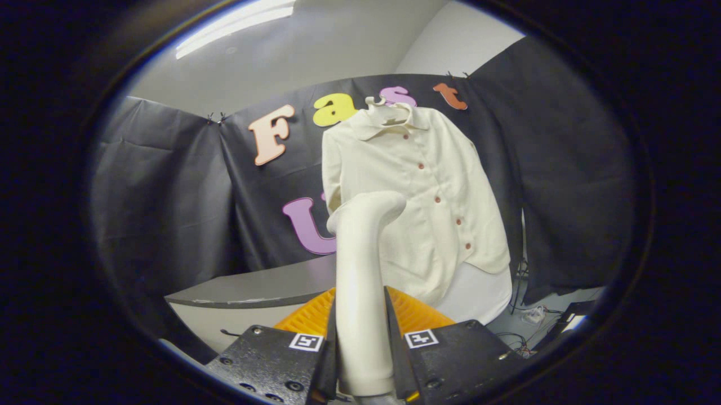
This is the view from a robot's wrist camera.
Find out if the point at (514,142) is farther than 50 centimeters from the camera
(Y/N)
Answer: Y.
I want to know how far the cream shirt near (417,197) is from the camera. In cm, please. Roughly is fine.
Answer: 41 centimeters.
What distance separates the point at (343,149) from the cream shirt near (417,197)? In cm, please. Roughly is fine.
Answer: 22 centimeters.
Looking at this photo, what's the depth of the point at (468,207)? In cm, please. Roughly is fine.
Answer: 42 centimeters.
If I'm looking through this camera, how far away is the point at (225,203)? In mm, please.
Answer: 611 millimeters.
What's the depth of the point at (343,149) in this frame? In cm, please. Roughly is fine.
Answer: 43 centimeters.
